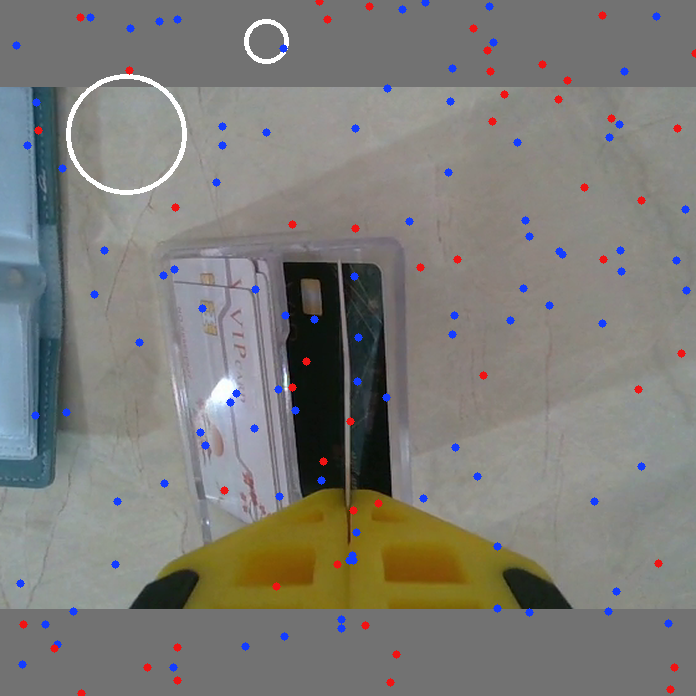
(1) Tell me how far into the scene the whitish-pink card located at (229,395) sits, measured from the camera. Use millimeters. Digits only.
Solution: 157
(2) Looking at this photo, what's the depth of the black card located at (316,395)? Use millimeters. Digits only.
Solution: 139
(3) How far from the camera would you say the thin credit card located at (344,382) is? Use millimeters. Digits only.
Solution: 134
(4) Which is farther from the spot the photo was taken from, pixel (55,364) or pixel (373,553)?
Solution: pixel (55,364)
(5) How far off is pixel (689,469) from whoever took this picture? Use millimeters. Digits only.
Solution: 216
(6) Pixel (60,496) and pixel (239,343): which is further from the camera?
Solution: pixel (60,496)
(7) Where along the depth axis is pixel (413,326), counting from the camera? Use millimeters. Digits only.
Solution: 192
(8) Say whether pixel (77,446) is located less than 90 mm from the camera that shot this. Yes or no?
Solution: no
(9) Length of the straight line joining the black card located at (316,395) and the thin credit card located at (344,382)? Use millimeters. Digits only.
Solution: 10
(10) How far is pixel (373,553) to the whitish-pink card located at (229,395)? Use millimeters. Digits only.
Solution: 99
